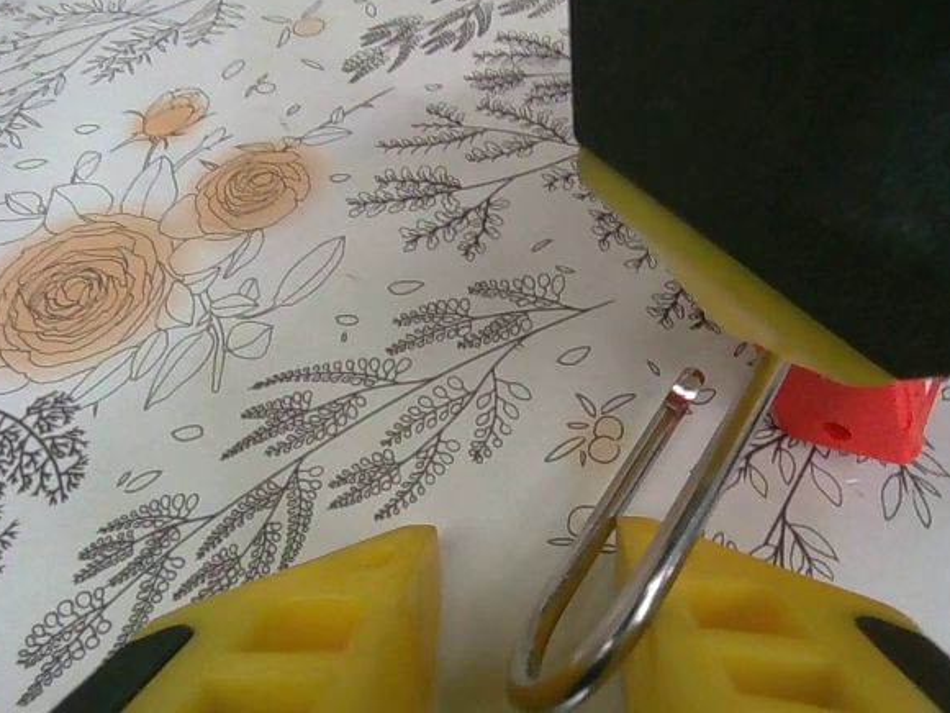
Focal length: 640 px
How far is the shackle at column 700, row 492 from me, looking through this camera? Roughly is fine.
It's 8cm away.
Would you say the shackle at column 700, row 492 is left or right of the gripper?
Easy: right.
